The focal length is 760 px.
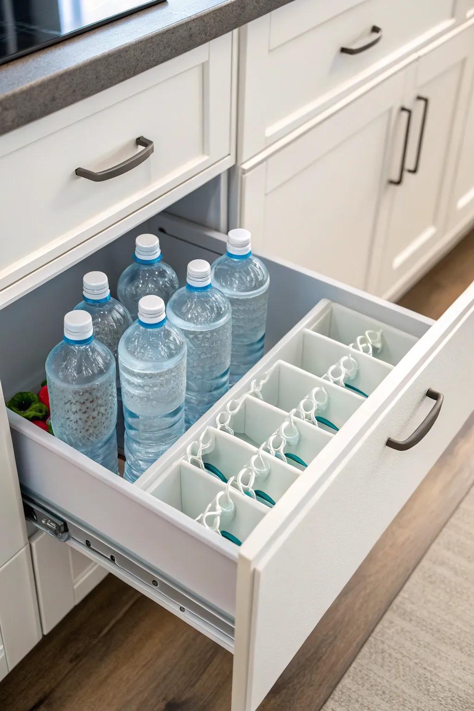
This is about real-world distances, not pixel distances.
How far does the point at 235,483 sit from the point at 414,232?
106cm

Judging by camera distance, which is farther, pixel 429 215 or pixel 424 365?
pixel 429 215

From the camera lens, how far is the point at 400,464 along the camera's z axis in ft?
3.04

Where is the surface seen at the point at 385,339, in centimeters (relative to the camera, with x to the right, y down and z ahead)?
(21, -2, 107)

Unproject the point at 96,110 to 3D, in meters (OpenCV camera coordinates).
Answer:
(-0.15, -0.26, 0.81)

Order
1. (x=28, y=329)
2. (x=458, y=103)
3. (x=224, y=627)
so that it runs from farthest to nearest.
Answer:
1. (x=458, y=103)
2. (x=28, y=329)
3. (x=224, y=627)

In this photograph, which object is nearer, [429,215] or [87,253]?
[87,253]

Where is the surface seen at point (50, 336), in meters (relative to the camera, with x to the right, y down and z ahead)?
(-0.30, -0.03, 1.21)

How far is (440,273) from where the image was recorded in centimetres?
207

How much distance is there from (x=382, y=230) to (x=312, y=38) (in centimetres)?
56

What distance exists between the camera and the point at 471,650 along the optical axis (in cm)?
124

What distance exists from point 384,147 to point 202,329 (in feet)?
2.17

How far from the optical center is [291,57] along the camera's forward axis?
3.54 ft

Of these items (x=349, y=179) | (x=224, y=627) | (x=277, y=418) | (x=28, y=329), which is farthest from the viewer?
(x=349, y=179)

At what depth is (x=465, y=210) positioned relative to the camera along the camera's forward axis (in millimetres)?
2008

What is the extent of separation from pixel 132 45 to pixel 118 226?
0.21 metres

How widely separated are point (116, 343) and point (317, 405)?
11.0 inches

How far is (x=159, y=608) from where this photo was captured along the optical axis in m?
1.28

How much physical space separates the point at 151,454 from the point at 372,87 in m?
0.74

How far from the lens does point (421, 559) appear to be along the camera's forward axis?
4.50 ft

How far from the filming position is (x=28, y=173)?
30.1 inches

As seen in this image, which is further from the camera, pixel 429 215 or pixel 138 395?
pixel 429 215

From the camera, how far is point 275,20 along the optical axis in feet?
3.30
